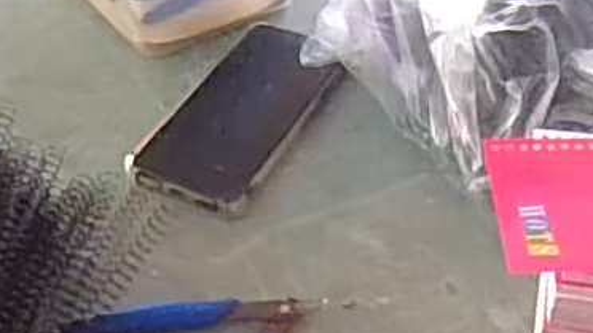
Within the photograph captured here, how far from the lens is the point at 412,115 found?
61.2 cm

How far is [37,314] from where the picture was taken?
473mm

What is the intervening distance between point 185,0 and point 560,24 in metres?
0.27

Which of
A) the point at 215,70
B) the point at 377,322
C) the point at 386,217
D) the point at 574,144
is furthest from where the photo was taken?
the point at 215,70

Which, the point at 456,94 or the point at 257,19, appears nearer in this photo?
the point at 456,94

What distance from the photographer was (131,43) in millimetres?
683

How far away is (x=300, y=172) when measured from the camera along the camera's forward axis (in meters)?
0.59

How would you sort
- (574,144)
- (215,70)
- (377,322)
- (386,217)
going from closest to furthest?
(574,144) < (377,322) < (386,217) < (215,70)

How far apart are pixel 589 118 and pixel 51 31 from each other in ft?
1.31

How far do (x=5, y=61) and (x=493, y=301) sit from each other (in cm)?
38.6

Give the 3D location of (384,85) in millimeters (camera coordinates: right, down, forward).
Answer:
(58, -54, 621)

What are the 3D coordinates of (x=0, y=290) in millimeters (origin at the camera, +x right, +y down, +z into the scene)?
(-144, 60, 462)

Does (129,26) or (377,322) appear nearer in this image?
(377,322)

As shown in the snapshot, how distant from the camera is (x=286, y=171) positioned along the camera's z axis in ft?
1.93

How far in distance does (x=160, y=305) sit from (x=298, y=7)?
1.028ft

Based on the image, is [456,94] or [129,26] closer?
[456,94]

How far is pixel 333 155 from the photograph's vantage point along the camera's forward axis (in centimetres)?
59.8

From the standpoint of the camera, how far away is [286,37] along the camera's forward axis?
2.229 feet

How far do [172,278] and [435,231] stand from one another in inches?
6.15

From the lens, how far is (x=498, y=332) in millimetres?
501

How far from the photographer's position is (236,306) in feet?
1.67

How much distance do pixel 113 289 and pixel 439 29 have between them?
0.875 ft

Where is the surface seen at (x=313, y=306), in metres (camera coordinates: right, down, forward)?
(0.009, 0.076, 0.515)
